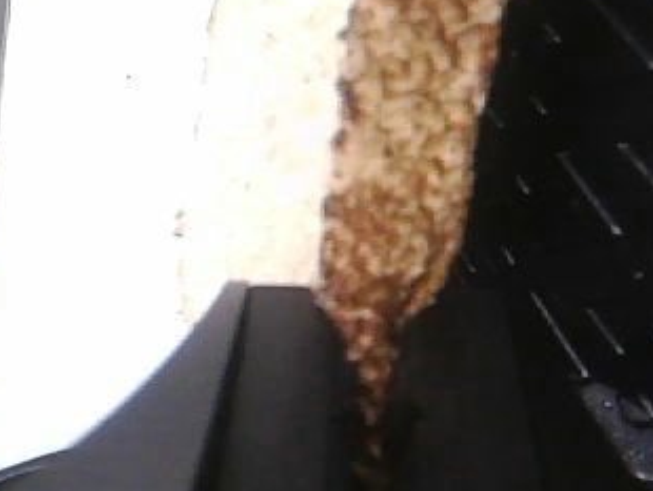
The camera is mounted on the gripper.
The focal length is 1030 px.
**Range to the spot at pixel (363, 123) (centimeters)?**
10.7 cm

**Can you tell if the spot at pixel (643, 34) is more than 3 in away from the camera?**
Yes

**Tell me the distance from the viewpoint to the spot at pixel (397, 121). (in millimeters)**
107 mm

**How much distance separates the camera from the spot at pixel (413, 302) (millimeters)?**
110 mm

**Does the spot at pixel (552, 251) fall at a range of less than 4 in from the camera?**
No

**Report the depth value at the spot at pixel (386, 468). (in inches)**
4.3 in

